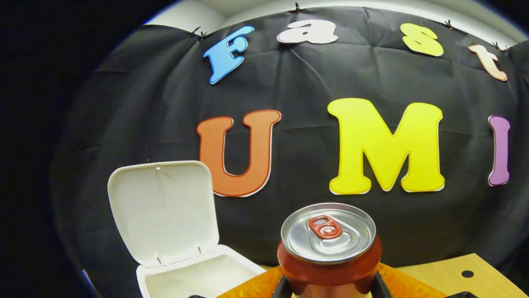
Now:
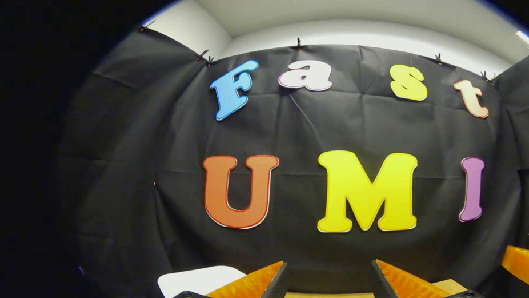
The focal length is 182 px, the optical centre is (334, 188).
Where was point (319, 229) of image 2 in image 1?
[332, 190]
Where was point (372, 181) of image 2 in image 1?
[392, 132]
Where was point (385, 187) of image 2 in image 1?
[408, 140]
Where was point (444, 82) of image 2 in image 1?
[458, 44]
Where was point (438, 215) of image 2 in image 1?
[467, 175]
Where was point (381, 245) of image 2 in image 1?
[405, 209]
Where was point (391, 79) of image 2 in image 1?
[403, 34]
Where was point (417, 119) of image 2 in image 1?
[436, 73]
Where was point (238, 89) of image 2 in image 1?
[233, 52]
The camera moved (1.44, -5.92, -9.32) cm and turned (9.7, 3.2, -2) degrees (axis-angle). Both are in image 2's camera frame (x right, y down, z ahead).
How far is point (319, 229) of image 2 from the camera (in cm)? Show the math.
Match in image 1: (332, 190)
Lens distortion: too large to triangulate
Estimated depth: about 57.2 cm
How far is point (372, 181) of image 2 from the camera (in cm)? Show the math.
Match in image 1: (392, 132)
Lens distortion: too large to triangulate
Estimated depth: about 59.7 cm
